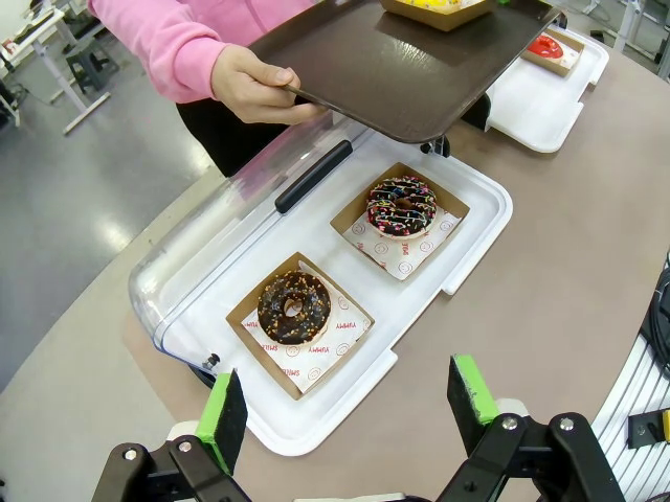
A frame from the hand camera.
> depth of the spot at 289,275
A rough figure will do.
48 centimeters.
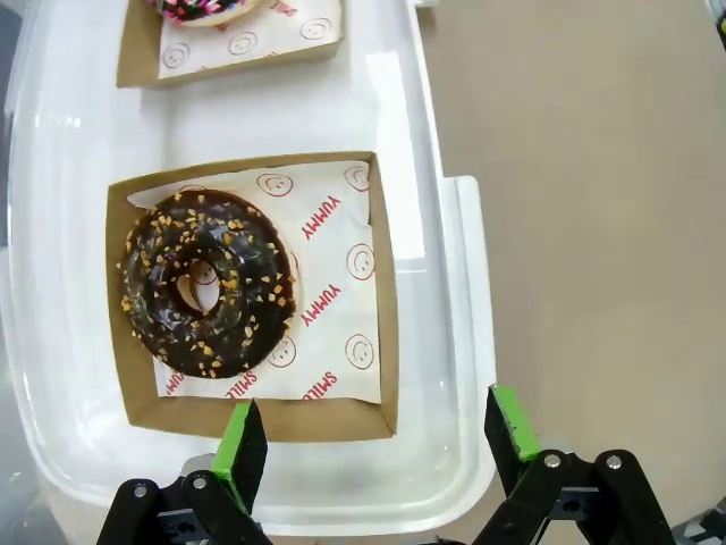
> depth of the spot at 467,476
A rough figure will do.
19 centimeters.
